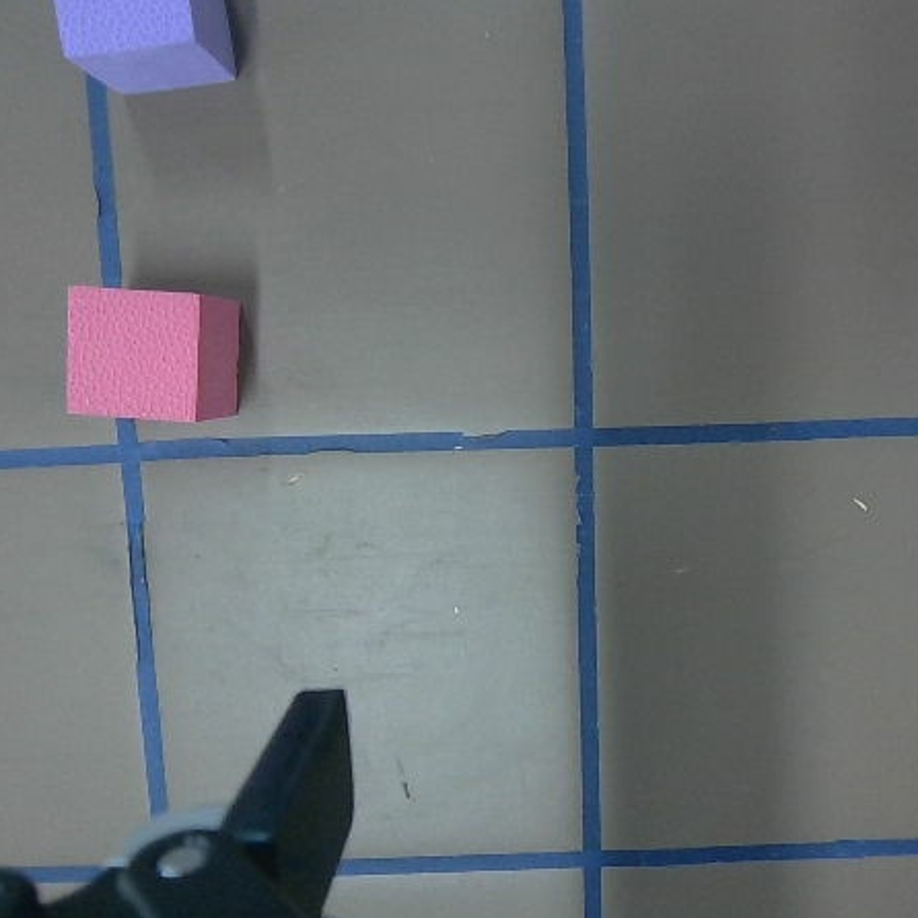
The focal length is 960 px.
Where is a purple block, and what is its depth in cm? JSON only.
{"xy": [136, 33], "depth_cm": 41.9}
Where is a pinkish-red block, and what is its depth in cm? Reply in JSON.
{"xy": [151, 352], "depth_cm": 44.2}
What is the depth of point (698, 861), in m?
0.55
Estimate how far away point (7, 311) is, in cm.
49.6
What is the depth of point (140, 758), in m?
0.53
